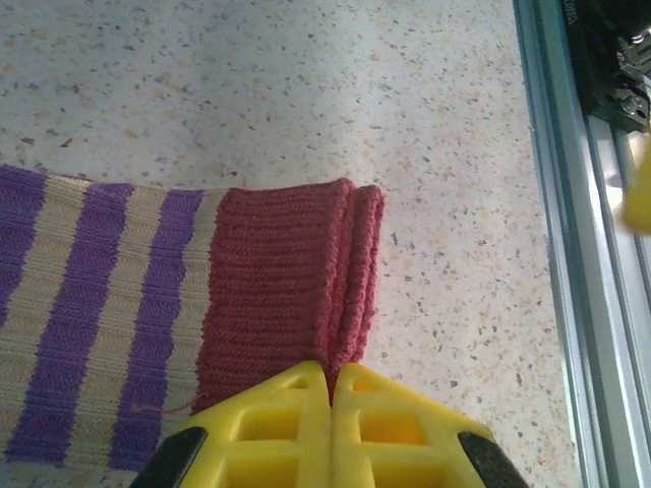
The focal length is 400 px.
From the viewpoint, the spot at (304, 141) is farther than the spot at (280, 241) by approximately 6 cm.
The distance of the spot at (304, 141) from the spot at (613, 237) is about 21 cm.
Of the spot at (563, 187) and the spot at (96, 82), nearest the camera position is the spot at (96, 82).
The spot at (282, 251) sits 11 cm from the camera.
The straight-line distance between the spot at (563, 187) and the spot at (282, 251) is 20 cm.
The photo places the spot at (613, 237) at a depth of 24 cm.
